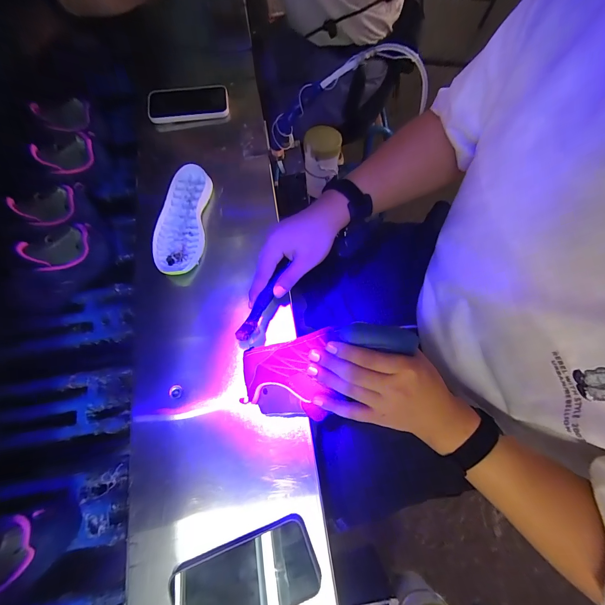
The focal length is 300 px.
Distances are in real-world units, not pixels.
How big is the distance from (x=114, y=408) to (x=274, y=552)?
1.017 feet

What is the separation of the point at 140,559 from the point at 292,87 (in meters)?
0.964

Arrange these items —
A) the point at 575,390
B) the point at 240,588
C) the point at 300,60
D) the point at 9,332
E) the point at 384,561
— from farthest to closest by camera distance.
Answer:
the point at 384,561 → the point at 300,60 → the point at 9,332 → the point at 240,588 → the point at 575,390

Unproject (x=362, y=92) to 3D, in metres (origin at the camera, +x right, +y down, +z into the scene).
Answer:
(0.142, -0.496, 0.715)

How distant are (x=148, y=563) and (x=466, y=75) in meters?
0.687

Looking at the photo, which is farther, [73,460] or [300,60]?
[300,60]

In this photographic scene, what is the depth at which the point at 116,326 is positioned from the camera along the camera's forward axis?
1.635ft

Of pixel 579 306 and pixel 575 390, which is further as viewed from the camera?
pixel 575 390

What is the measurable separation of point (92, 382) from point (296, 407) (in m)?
0.340

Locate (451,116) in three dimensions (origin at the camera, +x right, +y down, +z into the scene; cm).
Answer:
(18.1, -22.5, 36.8)

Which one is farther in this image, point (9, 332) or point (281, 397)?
point (9, 332)

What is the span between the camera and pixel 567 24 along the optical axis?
231 millimetres

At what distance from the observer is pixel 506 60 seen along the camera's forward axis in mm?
294

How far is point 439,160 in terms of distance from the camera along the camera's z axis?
0.424 m

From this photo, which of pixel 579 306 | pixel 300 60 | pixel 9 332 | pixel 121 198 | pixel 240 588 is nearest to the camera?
pixel 579 306

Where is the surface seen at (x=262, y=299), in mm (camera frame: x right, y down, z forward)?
(-51, -4, 387)

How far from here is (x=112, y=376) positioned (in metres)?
0.473

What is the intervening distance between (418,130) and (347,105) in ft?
1.305

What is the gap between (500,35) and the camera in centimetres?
30.3

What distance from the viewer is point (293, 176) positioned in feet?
2.049

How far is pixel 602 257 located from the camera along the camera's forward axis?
21.5 centimetres

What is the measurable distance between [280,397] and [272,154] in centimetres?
43.4

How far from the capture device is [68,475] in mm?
434
